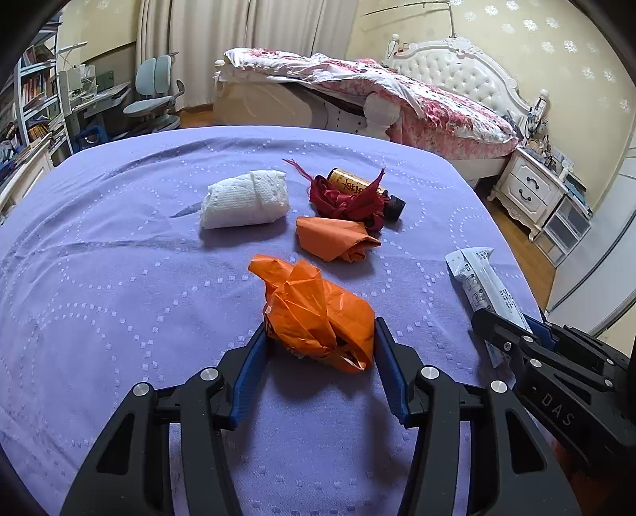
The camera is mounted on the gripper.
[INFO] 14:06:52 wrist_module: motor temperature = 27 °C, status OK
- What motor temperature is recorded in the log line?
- The recorded motor temperature is 27 °C.
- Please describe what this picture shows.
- The picture shows black gripper jaws around a crumpled orange item on a cloth-covered table, with several other small items nearby and a bedroom in the background.
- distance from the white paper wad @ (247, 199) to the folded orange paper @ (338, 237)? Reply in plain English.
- 2.6 in
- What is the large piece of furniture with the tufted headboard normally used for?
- It is normally used for sleeping and resting.
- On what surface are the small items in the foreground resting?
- A lavender cloth-covered table.
